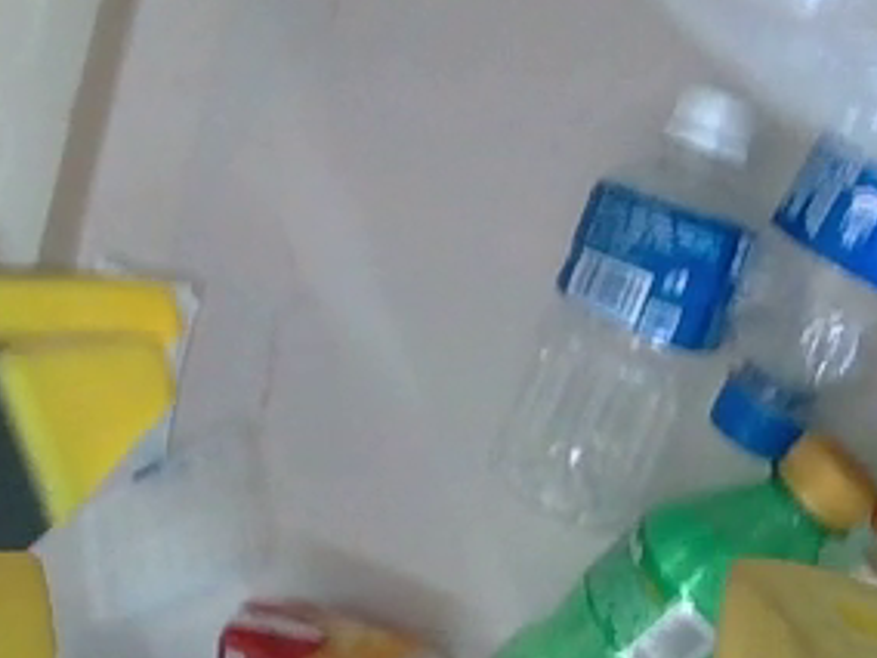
- A mislabeled point sits on the yellow cap seen at (822, 477) although it was supposed to mark the blue label seen at (653, 261). Is the mistake an offset to the left or right?
- right
- If the blue label seen at (653, 261) were pushed toward the left edge of the photo, would it get horizontally farther from the yellow cap seen at (822, 477)?
- yes
